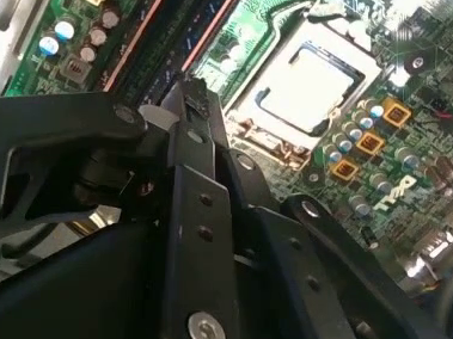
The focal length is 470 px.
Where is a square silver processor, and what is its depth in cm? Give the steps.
Position in the image: (319, 73)
Opposite edges: (267, 132), (347, 40)
Size in pixels = √((347 − 267)² + (132 − 40)²) = 122 px
Real size ≈ 5.5 cm
Depth = focal length × real size ÷ size in pixels = 470 × 5.5 ÷ 122 = 21.2 cm
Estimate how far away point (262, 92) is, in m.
0.217
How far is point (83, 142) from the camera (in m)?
0.099
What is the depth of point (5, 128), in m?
0.086
